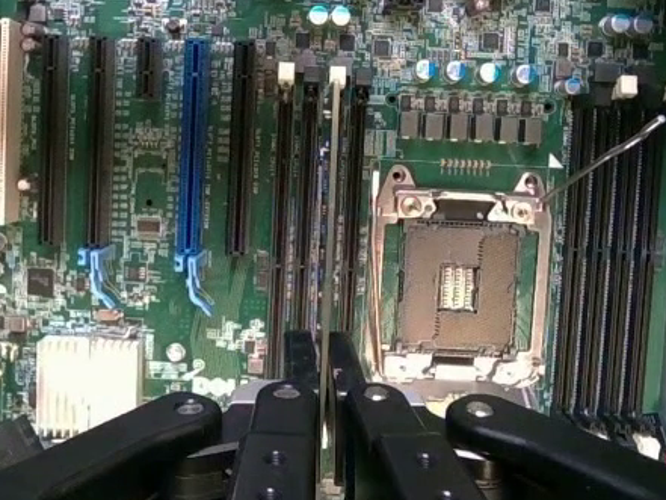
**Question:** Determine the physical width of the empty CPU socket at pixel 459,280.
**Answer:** 1.9 inches

